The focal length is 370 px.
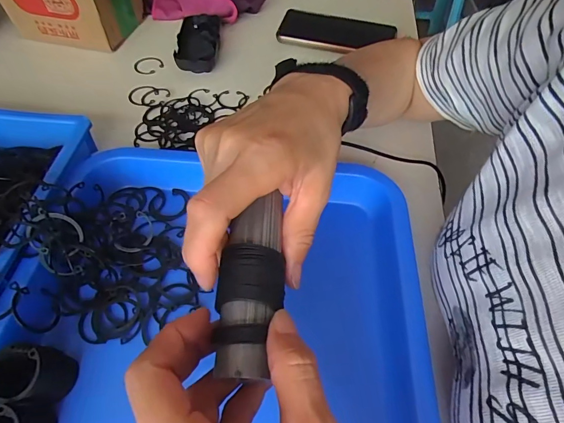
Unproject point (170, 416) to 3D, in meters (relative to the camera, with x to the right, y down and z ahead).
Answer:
(-0.039, 0.073, 0.131)

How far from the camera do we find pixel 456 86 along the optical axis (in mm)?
304

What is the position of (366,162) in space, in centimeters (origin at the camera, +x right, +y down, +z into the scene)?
(9.1, -5.3, 39.6)

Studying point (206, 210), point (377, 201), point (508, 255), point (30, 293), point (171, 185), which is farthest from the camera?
point (171, 185)

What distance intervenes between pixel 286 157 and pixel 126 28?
477 millimetres

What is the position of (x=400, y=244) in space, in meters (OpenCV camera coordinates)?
(0.098, 0.027, 0.307)

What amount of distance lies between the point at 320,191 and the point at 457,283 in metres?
0.112

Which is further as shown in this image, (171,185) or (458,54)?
(171,185)

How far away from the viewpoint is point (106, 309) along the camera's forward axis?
29.0 cm

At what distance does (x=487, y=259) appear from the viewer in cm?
21.7

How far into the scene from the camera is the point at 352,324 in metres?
0.292

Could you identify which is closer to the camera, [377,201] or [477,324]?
[477,324]

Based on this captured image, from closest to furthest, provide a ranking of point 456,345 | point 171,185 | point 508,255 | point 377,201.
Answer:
point 508,255 → point 456,345 → point 377,201 → point 171,185

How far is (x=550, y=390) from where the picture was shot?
0.537ft

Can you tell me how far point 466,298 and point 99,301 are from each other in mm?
268

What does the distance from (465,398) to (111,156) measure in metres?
0.338

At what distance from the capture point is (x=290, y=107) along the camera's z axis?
0.209 meters

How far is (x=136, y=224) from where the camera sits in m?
0.337

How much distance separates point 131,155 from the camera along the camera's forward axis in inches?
13.74

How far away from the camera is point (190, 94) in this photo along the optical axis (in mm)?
454

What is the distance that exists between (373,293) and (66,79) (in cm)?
45.0

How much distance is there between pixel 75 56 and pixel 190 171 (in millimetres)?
299

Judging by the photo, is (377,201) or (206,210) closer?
(206,210)
